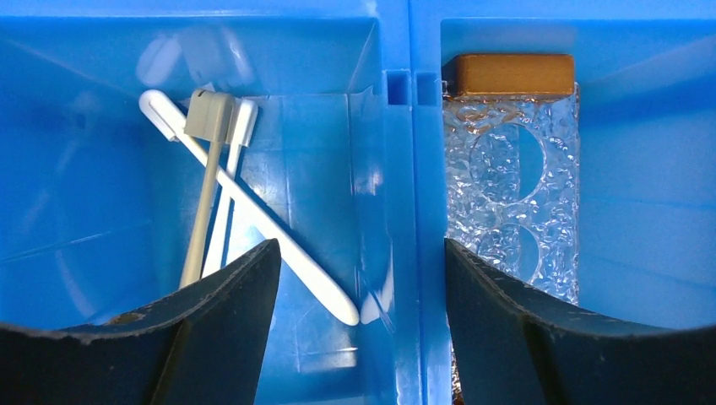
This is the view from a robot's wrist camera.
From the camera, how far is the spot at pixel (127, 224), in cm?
Maybe 20.3 cm.
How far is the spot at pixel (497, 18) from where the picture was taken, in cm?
Somewhere near 13.3 cm.
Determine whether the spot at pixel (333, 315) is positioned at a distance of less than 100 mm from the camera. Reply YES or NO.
NO.
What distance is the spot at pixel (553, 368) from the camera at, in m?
It's about 0.060 m away.
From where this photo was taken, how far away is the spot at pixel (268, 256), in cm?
That's 12.7 cm.
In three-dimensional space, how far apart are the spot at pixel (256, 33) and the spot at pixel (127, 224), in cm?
About 13.6 cm, straight-line.
